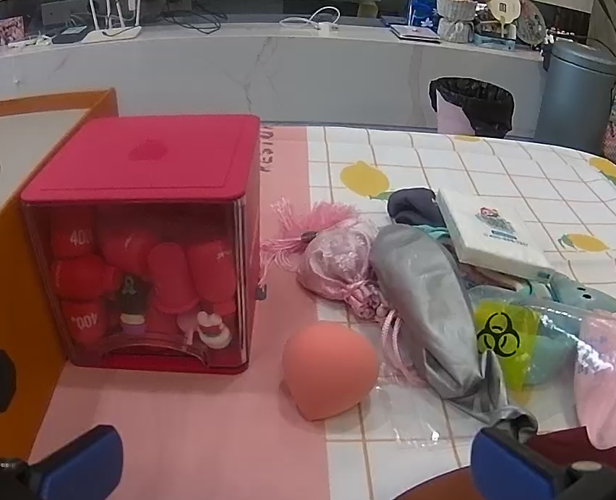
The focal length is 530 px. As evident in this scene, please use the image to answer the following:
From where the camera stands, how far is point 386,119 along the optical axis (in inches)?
68.86

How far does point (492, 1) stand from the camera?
65.72 inches

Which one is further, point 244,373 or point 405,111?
point 405,111

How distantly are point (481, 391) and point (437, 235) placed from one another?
0.422 ft

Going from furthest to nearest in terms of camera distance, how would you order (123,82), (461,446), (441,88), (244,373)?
(123,82)
(441,88)
(244,373)
(461,446)

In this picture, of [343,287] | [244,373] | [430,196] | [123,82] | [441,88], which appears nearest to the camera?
[244,373]

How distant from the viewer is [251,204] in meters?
0.301

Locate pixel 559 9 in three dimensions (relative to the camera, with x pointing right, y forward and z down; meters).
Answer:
(0.940, 1.750, -0.926)

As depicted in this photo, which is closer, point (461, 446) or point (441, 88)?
point (461, 446)

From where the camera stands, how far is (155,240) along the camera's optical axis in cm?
27.0

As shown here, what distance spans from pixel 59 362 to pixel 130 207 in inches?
4.33

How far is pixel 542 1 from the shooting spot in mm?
1743

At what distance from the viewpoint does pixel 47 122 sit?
403mm

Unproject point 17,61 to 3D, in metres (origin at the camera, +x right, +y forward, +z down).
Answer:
(-0.971, 1.580, -0.660)

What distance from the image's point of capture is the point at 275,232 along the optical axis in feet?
1.430

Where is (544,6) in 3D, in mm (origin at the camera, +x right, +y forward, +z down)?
(872, 1750, -926)

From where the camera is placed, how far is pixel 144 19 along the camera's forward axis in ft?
5.670

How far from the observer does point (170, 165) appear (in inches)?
10.73

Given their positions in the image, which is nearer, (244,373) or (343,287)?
(244,373)

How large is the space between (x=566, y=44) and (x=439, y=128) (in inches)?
21.67

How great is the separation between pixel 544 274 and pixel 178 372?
24.3 centimetres

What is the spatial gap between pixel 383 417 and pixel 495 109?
4.238 feet

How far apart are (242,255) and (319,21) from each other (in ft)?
5.582
